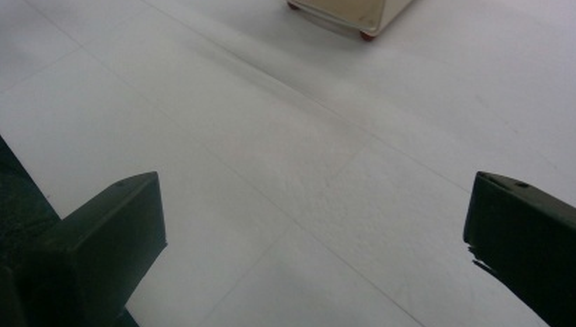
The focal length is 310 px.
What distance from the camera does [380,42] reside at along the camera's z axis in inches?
11.56

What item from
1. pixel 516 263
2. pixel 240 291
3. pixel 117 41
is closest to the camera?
pixel 516 263

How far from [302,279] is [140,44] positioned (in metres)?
0.287

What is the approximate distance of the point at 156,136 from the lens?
0.823 feet

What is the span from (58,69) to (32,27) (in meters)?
0.093

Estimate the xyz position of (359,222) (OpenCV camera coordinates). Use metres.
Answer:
(0.047, 0.039, 0.202)

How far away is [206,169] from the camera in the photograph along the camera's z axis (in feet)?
0.759

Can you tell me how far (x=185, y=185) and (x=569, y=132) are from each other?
0.289 meters

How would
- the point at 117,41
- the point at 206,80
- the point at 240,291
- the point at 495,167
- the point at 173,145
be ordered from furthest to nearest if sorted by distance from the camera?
the point at 117,41 > the point at 206,80 > the point at 173,145 > the point at 495,167 > the point at 240,291

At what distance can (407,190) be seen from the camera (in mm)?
212

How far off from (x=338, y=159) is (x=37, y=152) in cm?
24.8

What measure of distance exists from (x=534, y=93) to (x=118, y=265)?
0.313m

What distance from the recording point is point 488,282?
178mm

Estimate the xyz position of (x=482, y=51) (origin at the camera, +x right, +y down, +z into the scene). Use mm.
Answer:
(179, -103, 280)

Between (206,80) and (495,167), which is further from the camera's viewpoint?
(206,80)

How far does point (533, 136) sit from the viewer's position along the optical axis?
22.8 cm

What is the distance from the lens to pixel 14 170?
254mm

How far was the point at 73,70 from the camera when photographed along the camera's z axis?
0.301 meters

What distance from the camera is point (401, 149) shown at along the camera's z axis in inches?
9.02

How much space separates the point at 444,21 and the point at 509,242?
0.297 metres

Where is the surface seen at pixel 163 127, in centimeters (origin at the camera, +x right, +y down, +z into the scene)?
(-10.5, -3.1, 25.6)

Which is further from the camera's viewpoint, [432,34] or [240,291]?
[432,34]

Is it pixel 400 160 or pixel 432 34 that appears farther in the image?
pixel 432 34
